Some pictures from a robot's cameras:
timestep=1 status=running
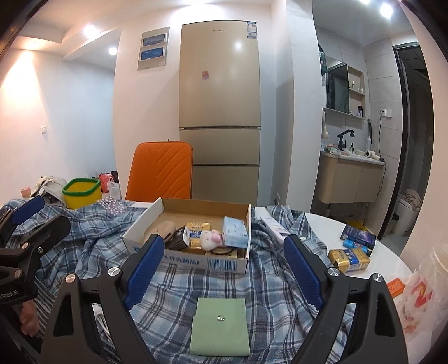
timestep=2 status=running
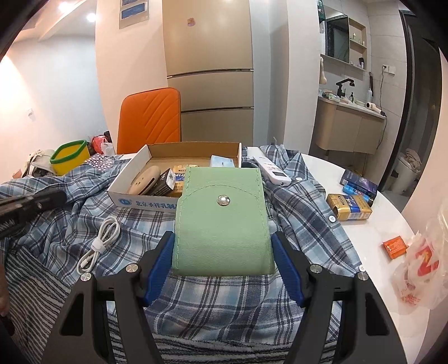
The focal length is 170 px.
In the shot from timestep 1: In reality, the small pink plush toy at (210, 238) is 3.8 cm wide.
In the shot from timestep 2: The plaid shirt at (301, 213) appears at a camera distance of 23.1 cm.
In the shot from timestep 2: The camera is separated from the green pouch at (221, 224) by 12.3 cm.
